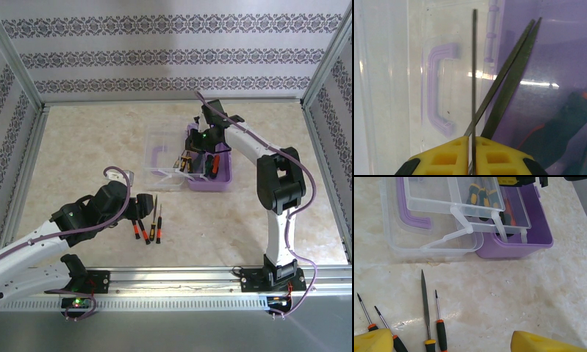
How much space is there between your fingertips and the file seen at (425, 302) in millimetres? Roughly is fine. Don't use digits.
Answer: one hundred seventy-seven millimetres
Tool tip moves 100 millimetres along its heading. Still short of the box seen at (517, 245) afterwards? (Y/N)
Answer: Y
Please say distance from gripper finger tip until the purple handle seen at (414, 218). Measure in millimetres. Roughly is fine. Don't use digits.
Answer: two hundred sixty-one millimetres
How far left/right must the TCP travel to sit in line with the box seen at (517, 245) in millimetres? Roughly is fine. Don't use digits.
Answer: one hundred twelve millimetres right
